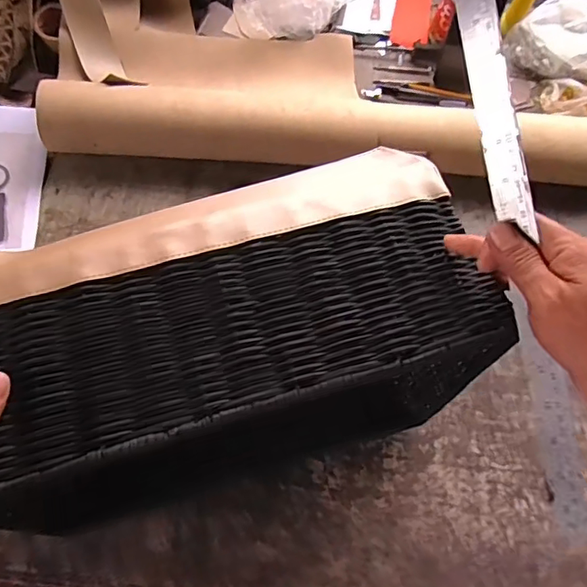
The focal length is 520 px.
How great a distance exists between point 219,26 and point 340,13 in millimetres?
224

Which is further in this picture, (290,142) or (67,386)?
(290,142)

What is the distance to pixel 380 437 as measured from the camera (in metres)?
0.646

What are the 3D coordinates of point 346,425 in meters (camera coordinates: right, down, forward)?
(0.063, 0.158, 0.643)

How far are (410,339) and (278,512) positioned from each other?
32.5 cm

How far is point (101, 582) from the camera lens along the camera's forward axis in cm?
56.2

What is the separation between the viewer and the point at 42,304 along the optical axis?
35.9cm

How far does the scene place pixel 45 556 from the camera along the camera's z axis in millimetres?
562

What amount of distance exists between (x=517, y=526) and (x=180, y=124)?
0.671m

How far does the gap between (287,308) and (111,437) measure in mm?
145

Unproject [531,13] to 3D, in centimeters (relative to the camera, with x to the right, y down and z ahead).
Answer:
(42.5, -50.0, 92.5)

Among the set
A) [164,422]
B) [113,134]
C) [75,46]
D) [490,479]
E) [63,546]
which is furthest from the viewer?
[75,46]

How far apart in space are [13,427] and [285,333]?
0.186m

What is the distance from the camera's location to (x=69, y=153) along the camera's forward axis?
0.764 meters

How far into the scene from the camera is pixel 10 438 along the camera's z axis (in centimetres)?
32.3

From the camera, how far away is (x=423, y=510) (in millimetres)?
628

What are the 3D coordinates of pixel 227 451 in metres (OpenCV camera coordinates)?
(-0.077, 0.182, 0.614)

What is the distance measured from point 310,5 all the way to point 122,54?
332 millimetres

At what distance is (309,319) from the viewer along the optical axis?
0.376 meters

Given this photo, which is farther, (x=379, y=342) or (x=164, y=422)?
(x=379, y=342)

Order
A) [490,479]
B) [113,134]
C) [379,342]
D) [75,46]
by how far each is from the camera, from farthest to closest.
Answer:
[75,46] → [113,134] → [490,479] → [379,342]

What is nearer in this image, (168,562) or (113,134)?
(168,562)

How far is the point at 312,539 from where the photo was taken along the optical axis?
0.596 m
